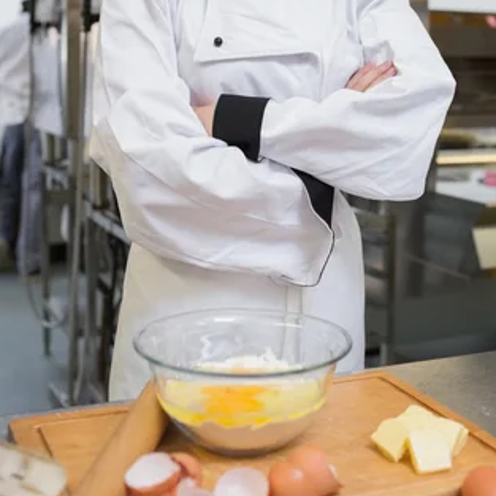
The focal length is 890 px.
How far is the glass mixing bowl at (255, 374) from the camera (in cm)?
81.6
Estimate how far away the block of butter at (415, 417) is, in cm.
88.0
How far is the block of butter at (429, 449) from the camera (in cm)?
82.3
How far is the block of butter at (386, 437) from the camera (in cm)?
85.2
